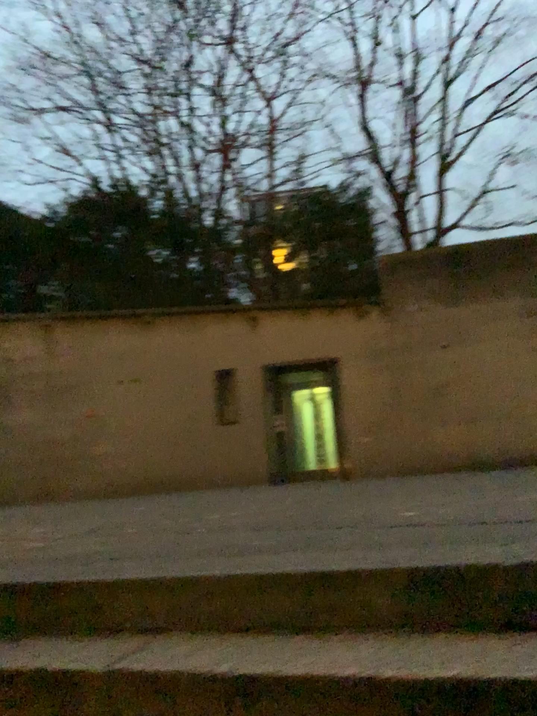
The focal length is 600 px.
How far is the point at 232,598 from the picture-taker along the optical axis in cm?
175

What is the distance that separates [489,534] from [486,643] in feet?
1.48

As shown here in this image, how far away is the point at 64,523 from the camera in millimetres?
4410

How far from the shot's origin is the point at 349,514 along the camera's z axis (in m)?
4.00

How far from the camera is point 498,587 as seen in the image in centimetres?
155

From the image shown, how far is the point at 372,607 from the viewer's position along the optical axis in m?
1.60

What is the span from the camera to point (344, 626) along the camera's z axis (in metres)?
1.61

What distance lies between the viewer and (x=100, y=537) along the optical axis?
3926 millimetres

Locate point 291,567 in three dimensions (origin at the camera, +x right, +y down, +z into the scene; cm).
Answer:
(7, 64, 176)

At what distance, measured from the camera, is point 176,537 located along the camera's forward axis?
349cm

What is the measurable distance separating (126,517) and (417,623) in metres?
3.37

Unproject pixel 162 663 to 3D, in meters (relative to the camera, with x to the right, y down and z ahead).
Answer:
(-0.27, 0.79, 1.51)

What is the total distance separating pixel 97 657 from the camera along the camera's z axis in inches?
62.3

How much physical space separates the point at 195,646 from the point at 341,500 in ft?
9.51

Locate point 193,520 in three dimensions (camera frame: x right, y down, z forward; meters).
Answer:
(-0.51, 1.16, 4.09)
